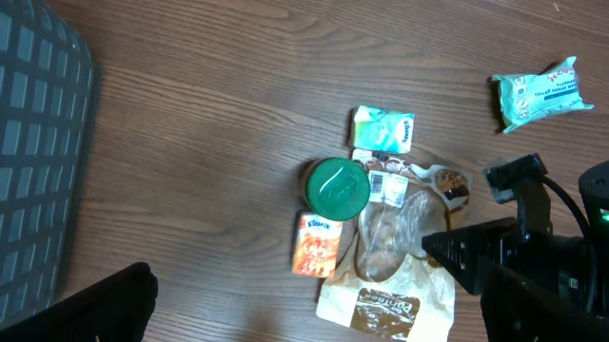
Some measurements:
Input: Which of these two is further from the camera: the green-lidded can, the teal packet at pixel 538,96?
Output: the teal packet
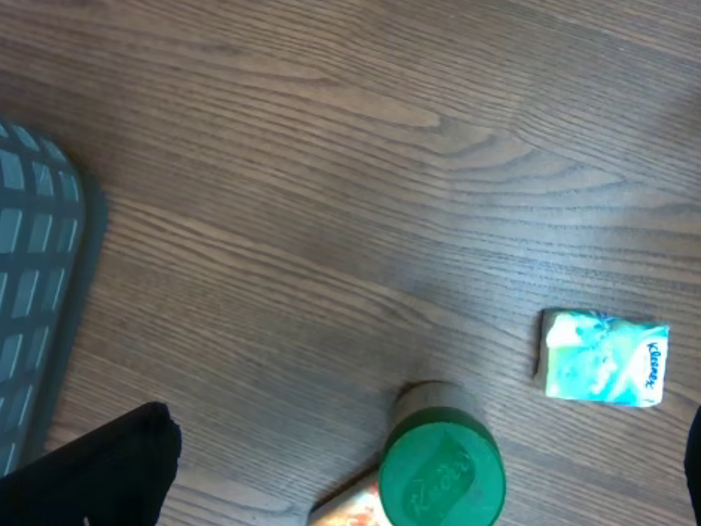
Input: Which of these two is further from the camera: the green-lidded can, the teal packet at pixel 605,353?
Output: the teal packet
